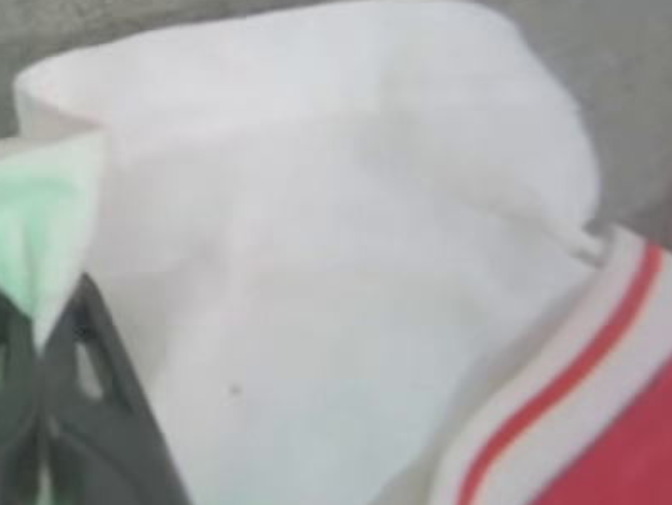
distance camera the white sleeve at [329, 212]
Measure in cm. Leave out the unit.

13.6

Does the camera see the spot at pixel [587, 49] from a shorter distance than the spot at pixel [527, 178]?

No.

What's the distance between the white sleeve at [329, 212] and the spot at pixel [418, 31] (cm)? Leave out the unit.

3.5

Which is closest to the camera between the spot at pixel [656, 165] and the spot at pixel [418, 31]?

spot at pixel [418, 31]

Along the viewing direction, how far away is the spot at pixel [629, 47] (cm)? Leave out the unit.

19.4

